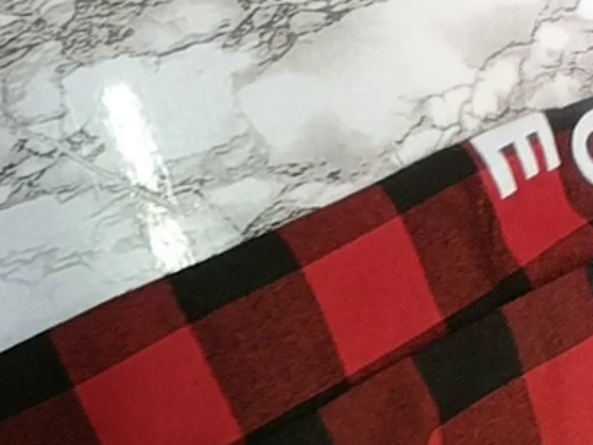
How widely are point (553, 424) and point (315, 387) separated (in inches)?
3.43

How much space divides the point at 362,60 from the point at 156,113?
7.7 cm

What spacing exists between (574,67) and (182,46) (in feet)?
0.558

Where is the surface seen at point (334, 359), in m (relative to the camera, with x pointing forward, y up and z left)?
(0.184, -0.043, -0.012)

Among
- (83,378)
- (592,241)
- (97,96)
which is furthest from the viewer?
(592,241)

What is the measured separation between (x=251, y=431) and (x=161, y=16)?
0.140 metres

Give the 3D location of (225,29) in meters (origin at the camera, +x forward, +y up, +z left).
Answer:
(0.199, 0.067, 0.024)

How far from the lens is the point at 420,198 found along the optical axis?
19.9 centimetres

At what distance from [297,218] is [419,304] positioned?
49 millimetres

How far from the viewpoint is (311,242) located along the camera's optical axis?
187mm

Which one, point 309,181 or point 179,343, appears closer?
point 179,343

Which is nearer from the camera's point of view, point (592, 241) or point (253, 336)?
point (253, 336)

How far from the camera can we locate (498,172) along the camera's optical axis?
208 mm

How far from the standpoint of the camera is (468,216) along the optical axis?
7.97 inches

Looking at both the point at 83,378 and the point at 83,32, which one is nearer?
the point at 83,378

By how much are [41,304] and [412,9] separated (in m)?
0.173

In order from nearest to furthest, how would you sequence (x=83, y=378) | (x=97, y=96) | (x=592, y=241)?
1. (x=83, y=378)
2. (x=97, y=96)
3. (x=592, y=241)

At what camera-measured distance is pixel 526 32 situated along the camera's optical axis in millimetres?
238

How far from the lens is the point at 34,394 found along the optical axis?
0.521ft

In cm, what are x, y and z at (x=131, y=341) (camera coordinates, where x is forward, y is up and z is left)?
(16.8, -3.5, 4.9)

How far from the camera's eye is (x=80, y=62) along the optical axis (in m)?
0.183

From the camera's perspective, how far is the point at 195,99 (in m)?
0.192

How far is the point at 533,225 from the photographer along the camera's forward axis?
0.690ft
